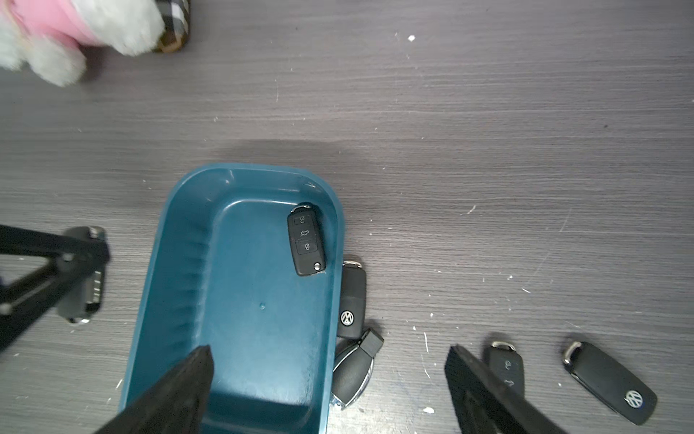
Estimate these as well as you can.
What's the depth of the point at (223, 117) in this frame? Tell me briefly. Its depth is about 12.1 inches.
What's the depth of the point at (353, 318) in this frame? Tell me briefly. Maybe 9.3 inches.
dist the point at (223, 117) to the point at (584, 371)? Tell me briefly. Roughly 17.6 inches.
Tell me the distance from the camera to the point at (592, 203). Tell me briefly. The depth is 9.8 inches.
Distance of the point at (584, 371) from the lens? Tell me briefly. It's roughly 8.4 inches from the lens.
What's the distance from my viewpoint to the point at (87, 224)? Tell me briefly. I'd estimate 11.9 inches.
